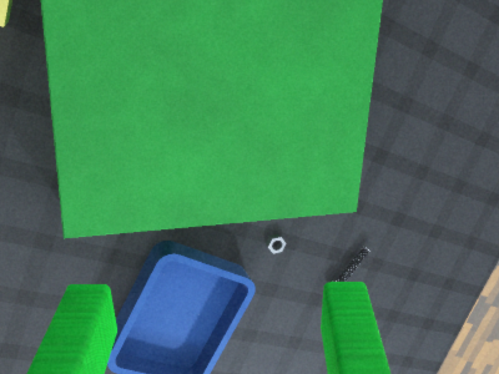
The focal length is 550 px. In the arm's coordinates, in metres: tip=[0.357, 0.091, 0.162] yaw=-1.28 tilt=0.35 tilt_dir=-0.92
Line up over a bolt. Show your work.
Bolt: pixel (352, 266)
Where the gripper would land: (130, 133)
Error right in the picture ≈ 0.174 m
Error up in the picture ≈ -0.141 m
Picture right, in the arm's axes = (cos(yaw), sin(yaw)) = (cos(-1.28), sin(-1.28)) = (0.287, -0.958)
Picture up, in the arm's axes = (-sin(yaw), cos(yaw)) = (0.958, 0.287)
Move = error right · picture right + error up · picture up = 0.174 · (0.287, -0.958) + (-0.141) · (0.958, 0.287) = (-0.085, -0.207) m
Target = tip + move = (0.357, 0.091) + (-0.085, -0.207) = (0.272, -0.116) m
Length of the move = √((-0.085)² + (-0.207)²) = 0.224 m
Already lined up (within 0.02 m)? 0.224 ≥ 0.02, so no
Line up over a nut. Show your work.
Nut: pixel (278, 246)
Where the gripper would land: (130, 133)
Error right in the picture ≈ 0.110 m
Error up in the picture ≈ -0.114 m
Picture right, in the arm's axes = (cos(yaw), sin(yaw)) = (cos(-1.28), sin(-1.28)) = (0.287, -0.958)
Picture up, in the arm's axes = (-sin(yaw), cos(yaw)) = (0.958, 0.287)
Move = error right · picture right + error up · picture up = 0.110 · (0.287, -0.958) + (-0.114) · (0.958, 0.287) = (-0.078, -0.138) m
Target = tip + move = (0.357, 0.091) + (-0.078, -0.138) = (0.279, -0.047) m
Length of the move = √((-0.078)² + (-0.138)²) = 0.159 m
Already lined up (within 0.02 m)? 0.159 ≥ 0.02, so no
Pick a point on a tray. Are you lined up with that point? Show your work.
Tray: pixel (179, 316)
Where the gripper would land: (130, 133)
Error right in the picture ≈ 0.027 m
Error up in the picture ≈ -0.160 m
Picture right, in the arm's axes = (cos(yaw), sin(yaw)) = (cos(-1.28), sin(-1.28)) = (0.287, -0.958)
Picture up, in the arm's axes = (-sin(yaw), cos(yaw)) = (0.958, 0.287)
Move = error right · picture right + error up · picture up = 0.027 · (0.287, -0.958) + (-0.160) · (0.958, 0.287) = (-0.146, -0.072) m
Target = tip + move = (0.357, 0.091) + (-0.146, -0.072) = (0.211, 0.019) m
Length of the move = √((-0.146)² + (-0.072)²) = 0.163 m
Lined up (within 0.02 m)? 0.163 ≥ 0.02, so no
